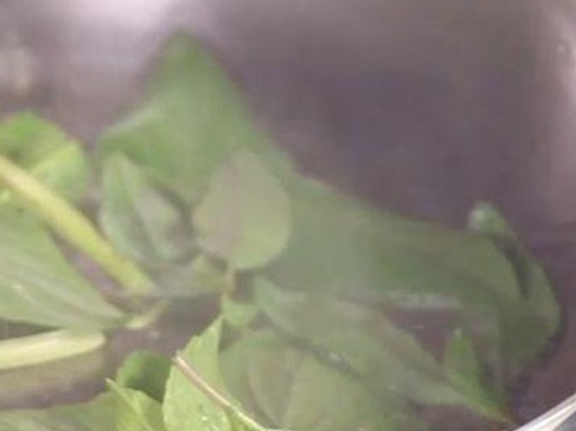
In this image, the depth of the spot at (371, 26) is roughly 51.5 cm.
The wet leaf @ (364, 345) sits 44.2 cm from the camera.
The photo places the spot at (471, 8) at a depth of 50.4 cm.
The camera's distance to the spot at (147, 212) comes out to 47.8 cm.
